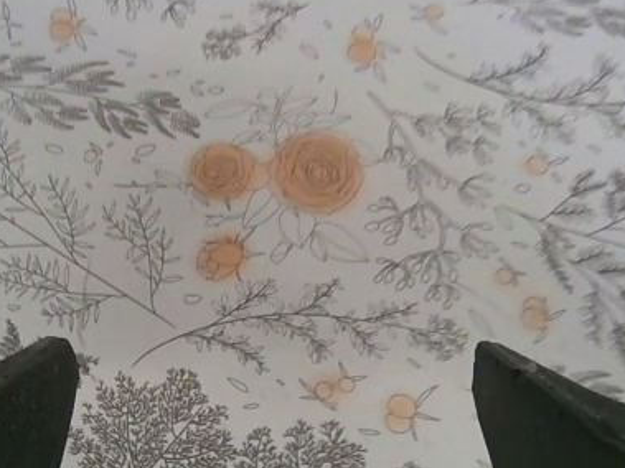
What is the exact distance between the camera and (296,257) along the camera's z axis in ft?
0.880

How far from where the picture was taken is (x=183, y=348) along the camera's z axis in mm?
251

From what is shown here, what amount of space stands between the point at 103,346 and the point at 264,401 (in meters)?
0.067

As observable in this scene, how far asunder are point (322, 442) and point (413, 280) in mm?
75

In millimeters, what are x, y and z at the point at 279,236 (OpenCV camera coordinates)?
(-14, 1, 271)

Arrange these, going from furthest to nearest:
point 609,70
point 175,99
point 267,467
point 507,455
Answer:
point 609,70 → point 175,99 → point 267,467 → point 507,455

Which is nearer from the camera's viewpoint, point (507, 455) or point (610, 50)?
point (507, 455)

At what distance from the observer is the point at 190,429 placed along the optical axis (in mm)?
240

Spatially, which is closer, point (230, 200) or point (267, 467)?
point (267, 467)

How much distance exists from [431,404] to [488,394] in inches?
4.75

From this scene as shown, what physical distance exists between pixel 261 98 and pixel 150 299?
10.4 cm

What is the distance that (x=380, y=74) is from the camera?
303 mm

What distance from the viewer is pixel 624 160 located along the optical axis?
0.976 ft

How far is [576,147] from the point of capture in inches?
11.72

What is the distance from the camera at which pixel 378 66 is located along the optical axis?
30.5 cm

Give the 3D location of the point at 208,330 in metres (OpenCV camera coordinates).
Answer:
(-0.042, 0.039, 0.254)

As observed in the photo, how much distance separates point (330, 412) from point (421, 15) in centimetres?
19.2

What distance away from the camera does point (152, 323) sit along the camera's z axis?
253mm

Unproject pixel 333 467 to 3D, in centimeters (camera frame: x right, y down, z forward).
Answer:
(0.8, 8.8, 23.9)

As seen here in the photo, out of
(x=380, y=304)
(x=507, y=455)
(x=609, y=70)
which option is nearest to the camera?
(x=507, y=455)

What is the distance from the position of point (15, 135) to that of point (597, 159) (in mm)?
257

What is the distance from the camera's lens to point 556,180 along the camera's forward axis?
0.291 metres
